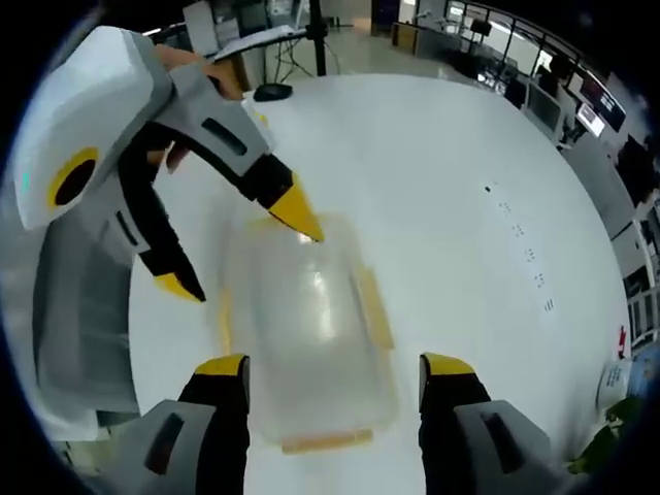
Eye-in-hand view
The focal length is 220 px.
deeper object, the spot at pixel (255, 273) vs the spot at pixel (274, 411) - the spot at pixel (255, 273)
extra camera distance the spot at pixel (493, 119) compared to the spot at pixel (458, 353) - 21.8 cm
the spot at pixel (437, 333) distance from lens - 19.8 cm
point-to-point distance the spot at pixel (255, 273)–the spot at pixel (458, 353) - 23.9 cm
